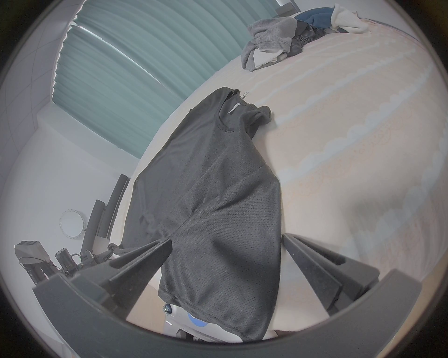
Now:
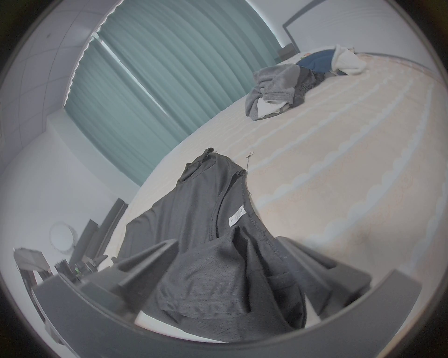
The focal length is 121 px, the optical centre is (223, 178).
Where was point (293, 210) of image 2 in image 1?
[290, 134]
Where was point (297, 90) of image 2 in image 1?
[294, 40]
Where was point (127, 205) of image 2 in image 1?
[129, 179]
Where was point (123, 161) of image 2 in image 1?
[121, 137]
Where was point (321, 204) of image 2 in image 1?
[319, 126]
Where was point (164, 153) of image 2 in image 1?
[161, 122]
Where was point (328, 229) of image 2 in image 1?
[328, 146]
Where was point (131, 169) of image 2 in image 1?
[129, 144]
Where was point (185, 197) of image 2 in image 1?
[183, 149]
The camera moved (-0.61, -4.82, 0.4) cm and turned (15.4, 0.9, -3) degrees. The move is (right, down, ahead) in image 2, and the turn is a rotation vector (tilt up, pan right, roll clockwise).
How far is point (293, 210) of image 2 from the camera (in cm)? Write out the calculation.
Match in image 1: (290, 134)
Lens distortion: too large to triangulate
Depth by eye ≈ 12.7 cm
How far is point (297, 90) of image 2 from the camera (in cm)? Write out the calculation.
Match in image 1: (294, 40)
Lens distortion: too large to triangulate
Depth by eye ≈ 27.0 cm
